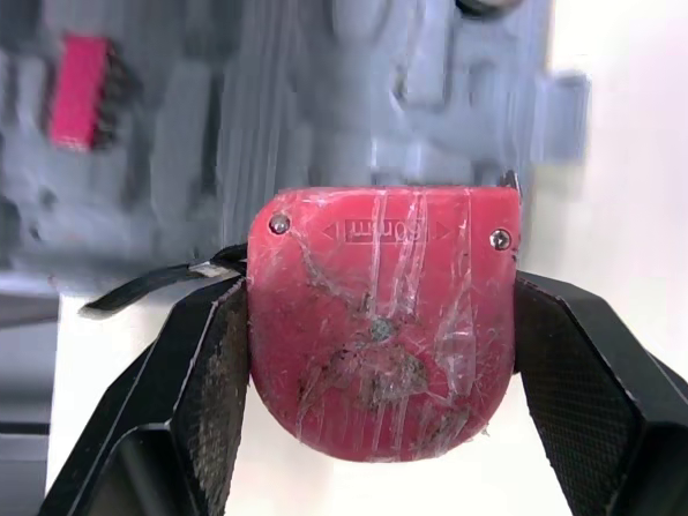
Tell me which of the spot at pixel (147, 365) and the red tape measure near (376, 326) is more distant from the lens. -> That would be the red tape measure near (376, 326).
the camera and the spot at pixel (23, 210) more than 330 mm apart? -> nope
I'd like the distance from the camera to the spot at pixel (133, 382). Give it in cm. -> I'd estimate 6.1 cm.
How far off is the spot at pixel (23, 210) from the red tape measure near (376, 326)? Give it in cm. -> It's about 17.8 cm.
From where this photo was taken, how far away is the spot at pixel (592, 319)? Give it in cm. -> Depth: 7.0 cm.
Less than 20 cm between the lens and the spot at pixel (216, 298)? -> yep
